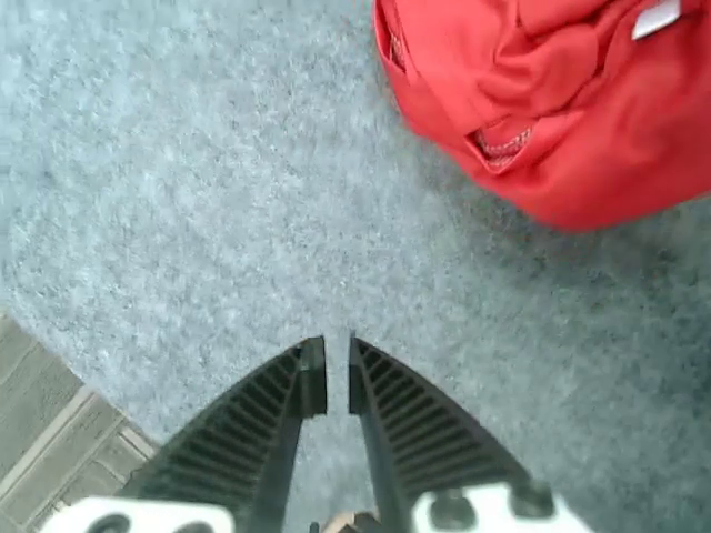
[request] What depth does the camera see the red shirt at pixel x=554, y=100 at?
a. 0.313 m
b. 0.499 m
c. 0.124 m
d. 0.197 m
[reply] d
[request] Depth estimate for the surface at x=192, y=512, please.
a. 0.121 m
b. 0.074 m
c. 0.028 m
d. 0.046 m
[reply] b
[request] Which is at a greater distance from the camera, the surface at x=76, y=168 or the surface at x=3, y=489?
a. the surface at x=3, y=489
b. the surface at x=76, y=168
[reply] a
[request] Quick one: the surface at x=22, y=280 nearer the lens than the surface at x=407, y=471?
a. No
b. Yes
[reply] a
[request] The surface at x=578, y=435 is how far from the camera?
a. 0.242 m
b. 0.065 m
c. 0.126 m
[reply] a
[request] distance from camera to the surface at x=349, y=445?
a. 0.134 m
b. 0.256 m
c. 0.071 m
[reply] b
